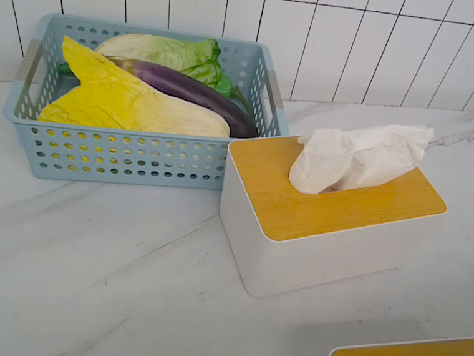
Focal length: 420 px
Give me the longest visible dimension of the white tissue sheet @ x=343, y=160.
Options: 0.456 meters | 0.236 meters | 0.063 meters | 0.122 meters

0.122 meters

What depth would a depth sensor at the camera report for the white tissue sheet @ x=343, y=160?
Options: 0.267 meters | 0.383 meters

0.383 meters

